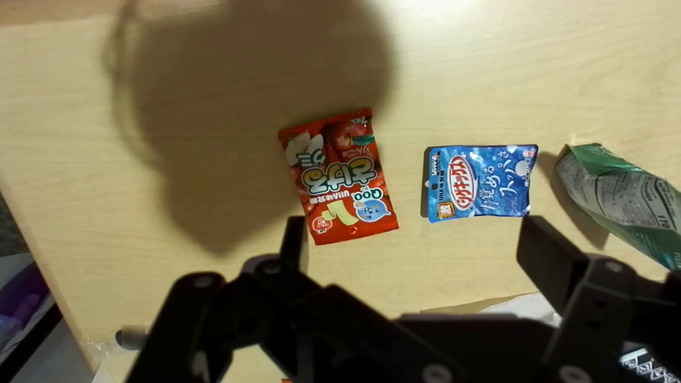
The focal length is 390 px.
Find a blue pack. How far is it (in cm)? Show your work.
Position in the image: (482, 182)
Opposite edges: (423, 184), (530, 183)
Size in pixels = √((530 - 423)² + (184 - 183)²) = 107 px
Real size ≈ 11.8 cm
Distance from the camera = focal length × real size / size in pixels = 390 × 11.8 / 107 = 43.0 cm
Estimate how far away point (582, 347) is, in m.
0.08
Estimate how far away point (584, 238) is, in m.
0.47
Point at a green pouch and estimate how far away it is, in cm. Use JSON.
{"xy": [628, 199], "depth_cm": 33.4}
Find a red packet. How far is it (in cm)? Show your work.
Position in the image: (338, 177)
Opposite edges: (323, 118), (352, 239)
Size in pixels = √((352 - 323)² + (239 - 118)²) = 124 px
Real size ≈ 14.4 cm
Distance from the camera = focal length × real size / size in pixels = 390 × 14.4 / 124 = 45.3 cm
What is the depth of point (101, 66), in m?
0.39
